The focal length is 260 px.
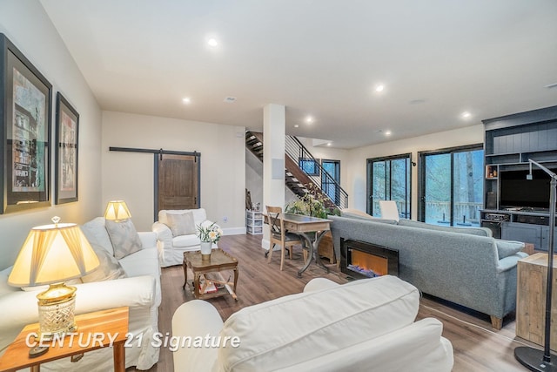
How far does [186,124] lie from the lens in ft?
20.1

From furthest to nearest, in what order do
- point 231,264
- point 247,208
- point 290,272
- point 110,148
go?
point 247,208 > point 110,148 > point 290,272 > point 231,264

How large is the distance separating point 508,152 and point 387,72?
13.3 ft

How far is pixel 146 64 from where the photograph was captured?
331 centimetres

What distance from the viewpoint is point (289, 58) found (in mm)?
3160

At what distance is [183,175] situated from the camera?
19.8 ft

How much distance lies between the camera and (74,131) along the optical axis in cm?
318

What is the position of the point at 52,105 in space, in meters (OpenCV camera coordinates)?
(-2.08, -0.74, 2.41)

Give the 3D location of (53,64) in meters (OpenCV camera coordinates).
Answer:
(-2.17, -1.17, 2.52)

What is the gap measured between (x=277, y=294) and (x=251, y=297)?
1.00ft

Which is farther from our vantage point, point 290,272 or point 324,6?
point 290,272

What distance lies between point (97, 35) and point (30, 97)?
1149mm

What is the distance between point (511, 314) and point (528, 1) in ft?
9.39

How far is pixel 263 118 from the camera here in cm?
570

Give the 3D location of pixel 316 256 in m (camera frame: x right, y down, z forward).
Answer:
(0.58, 1.07, 3.97)

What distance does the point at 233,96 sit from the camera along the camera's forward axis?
14.5 ft

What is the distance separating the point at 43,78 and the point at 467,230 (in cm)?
415

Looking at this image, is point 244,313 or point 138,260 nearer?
point 244,313

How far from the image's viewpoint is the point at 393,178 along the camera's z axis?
8641 mm

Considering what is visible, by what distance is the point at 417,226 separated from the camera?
10.2 feet

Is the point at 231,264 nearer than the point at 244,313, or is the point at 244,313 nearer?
the point at 244,313

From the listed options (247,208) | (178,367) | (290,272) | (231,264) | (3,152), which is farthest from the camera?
(247,208)

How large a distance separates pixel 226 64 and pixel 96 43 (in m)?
1.41
